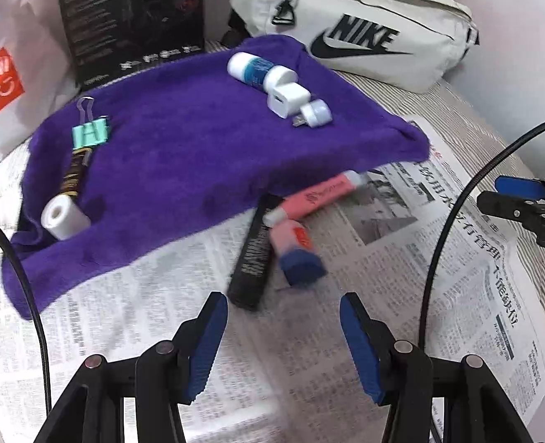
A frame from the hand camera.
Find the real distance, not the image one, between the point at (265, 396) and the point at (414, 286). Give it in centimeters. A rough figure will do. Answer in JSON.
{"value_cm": 12}
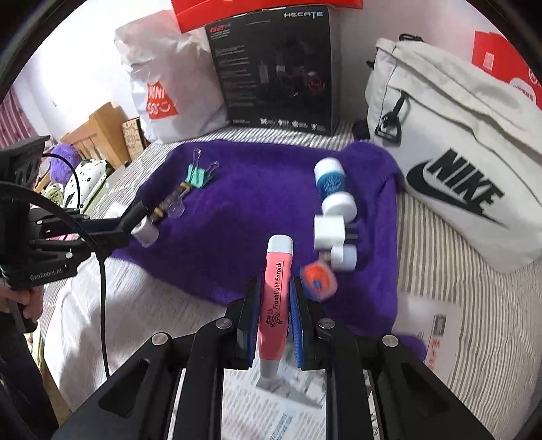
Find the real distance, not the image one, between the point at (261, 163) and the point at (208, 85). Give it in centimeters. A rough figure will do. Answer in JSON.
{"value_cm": 21}
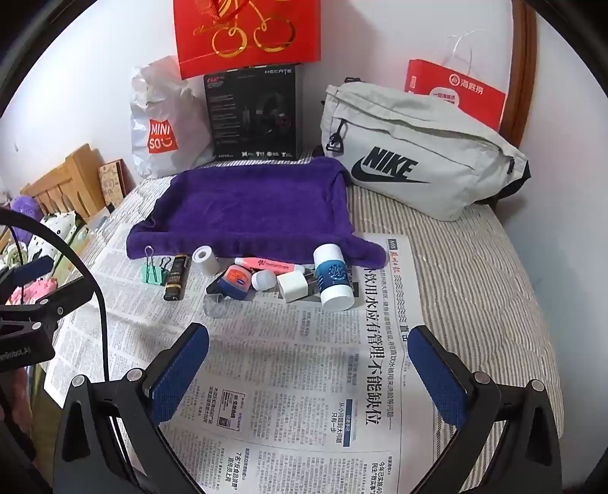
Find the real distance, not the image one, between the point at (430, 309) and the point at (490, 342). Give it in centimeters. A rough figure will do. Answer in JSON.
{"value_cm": 10}
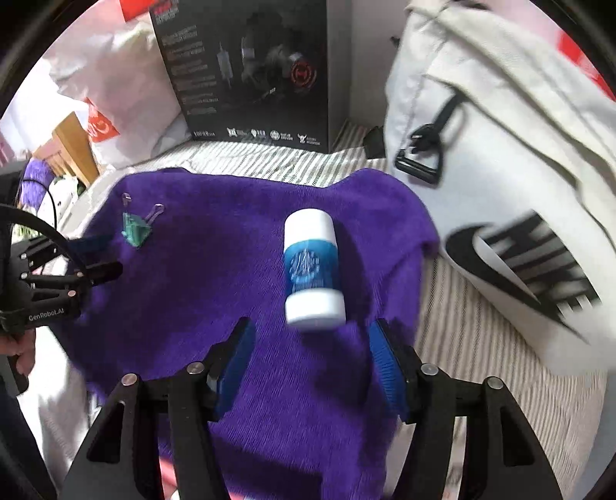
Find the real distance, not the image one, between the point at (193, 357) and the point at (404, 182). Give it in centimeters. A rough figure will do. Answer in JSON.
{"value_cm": 20}
